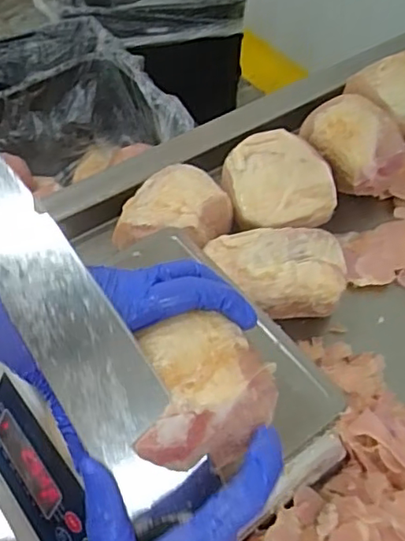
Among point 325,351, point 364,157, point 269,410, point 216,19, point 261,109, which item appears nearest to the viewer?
point 269,410

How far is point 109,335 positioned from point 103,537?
0.313 feet

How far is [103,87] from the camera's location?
1.044 metres

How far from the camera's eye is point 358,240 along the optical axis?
0.698 metres

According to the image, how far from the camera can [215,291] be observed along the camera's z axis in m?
0.325

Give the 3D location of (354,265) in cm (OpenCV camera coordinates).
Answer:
(17.0, -0.6, 67.3)

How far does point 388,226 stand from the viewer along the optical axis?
2.304ft

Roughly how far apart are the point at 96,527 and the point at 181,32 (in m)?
1.566

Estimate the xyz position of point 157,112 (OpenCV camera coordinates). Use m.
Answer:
(-0.074, -0.255, 0.959)

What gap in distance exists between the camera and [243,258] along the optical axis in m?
0.568

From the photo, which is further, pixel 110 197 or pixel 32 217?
pixel 110 197

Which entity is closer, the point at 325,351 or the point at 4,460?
the point at 4,460

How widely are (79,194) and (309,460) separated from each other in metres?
0.390

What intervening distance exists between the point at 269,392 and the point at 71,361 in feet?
0.361

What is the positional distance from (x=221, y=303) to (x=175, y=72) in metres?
1.561

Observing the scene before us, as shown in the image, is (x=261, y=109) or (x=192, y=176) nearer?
(x=192, y=176)

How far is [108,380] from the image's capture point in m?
0.291

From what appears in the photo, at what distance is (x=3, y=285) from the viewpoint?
11.09 inches

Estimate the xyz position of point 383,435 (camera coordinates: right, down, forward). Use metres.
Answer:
(0.158, 0.144, 0.523)

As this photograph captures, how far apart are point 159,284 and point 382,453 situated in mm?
296

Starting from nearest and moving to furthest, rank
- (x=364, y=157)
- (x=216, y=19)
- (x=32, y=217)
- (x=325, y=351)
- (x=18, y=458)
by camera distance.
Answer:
(x=32, y=217) < (x=18, y=458) < (x=325, y=351) < (x=364, y=157) < (x=216, y=19)

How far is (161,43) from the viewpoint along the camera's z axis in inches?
65.11

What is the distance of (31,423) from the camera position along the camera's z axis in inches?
17.25
